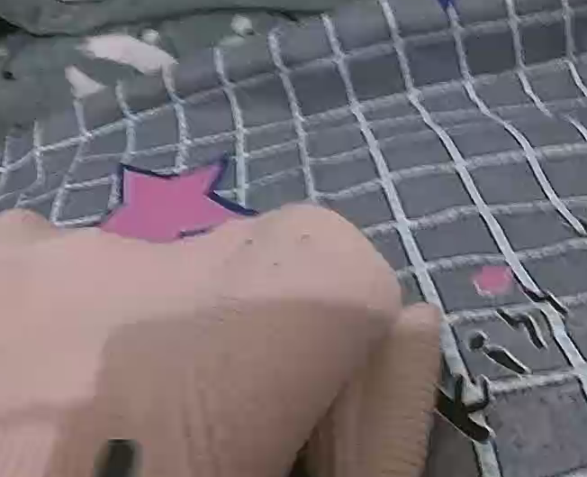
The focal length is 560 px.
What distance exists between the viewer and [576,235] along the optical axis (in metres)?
0.238

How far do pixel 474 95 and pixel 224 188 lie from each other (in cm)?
18.9

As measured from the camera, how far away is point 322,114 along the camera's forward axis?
39.4 centimetres

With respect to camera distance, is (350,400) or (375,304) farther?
(375,304)

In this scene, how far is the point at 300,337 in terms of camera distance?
12.9 cm

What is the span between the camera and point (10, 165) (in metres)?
0.436

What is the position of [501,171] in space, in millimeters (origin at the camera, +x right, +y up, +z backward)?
(114, 38, -288)

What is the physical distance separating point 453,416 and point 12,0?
48.8 cm

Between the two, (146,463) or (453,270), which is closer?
(146,463)

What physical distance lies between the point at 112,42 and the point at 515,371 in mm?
399

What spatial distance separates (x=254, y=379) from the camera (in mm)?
117

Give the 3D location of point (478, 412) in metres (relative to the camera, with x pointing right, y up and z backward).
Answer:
(0.059, -0.052, -0.161)

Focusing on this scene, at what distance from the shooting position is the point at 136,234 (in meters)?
0.320

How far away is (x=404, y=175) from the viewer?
299mm

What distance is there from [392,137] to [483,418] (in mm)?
214

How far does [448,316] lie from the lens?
0.203 meters

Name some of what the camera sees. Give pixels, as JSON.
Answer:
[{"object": "pink sweater", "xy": [195, 353]}]

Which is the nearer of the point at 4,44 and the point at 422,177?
the point at 422,177
